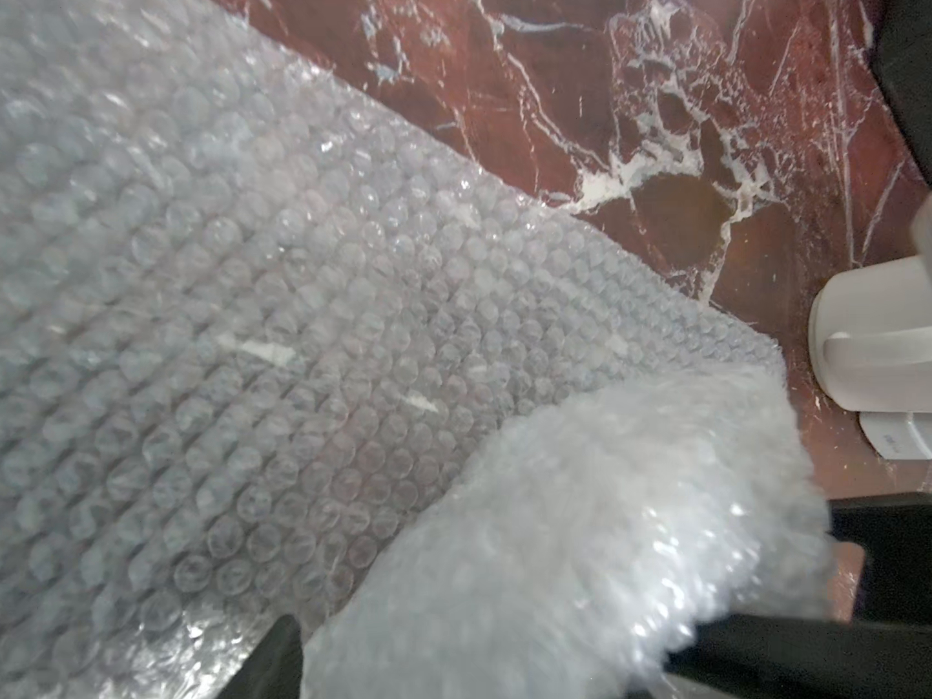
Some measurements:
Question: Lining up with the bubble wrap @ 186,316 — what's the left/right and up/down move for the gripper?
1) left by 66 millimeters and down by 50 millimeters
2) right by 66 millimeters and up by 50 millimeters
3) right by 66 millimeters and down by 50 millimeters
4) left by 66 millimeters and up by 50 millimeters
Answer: 4)

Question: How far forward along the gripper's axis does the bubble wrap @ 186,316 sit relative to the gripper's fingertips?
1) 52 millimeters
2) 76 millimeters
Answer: 1)

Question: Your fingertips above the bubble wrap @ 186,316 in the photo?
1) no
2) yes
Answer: 1)

